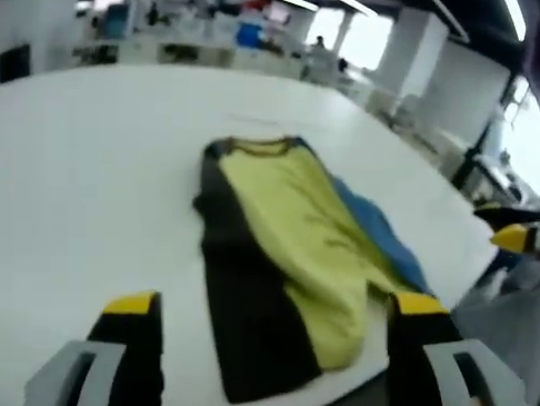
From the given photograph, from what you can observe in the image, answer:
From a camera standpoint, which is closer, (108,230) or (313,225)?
(108,230)

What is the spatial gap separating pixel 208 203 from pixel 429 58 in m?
4.841

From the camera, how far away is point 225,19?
183.4cm

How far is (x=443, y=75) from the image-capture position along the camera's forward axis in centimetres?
322.2

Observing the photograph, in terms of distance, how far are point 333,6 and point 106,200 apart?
21.354 feet

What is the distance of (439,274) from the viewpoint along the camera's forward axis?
32.9cm

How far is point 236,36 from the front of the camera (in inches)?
79.45

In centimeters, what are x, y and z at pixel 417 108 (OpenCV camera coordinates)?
(275.7, -175.1, 355.7)

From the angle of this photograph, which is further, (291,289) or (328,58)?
(328,58)

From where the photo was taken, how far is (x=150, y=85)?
61.6 centimetres

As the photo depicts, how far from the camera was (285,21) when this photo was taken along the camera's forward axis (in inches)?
163.70

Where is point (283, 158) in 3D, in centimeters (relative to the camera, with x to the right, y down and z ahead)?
(2.7, -8.7, 45.9)

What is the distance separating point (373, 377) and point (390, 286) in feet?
0.380

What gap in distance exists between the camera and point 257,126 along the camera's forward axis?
0.552 metres

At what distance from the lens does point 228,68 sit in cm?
219.3

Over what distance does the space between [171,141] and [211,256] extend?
263 mm

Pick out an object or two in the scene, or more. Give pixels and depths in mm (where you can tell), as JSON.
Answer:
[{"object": "garment", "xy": [279, 258], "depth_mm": 244}, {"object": "large white table", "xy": [41, 191]}]

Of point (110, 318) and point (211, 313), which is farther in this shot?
point (211, 313)
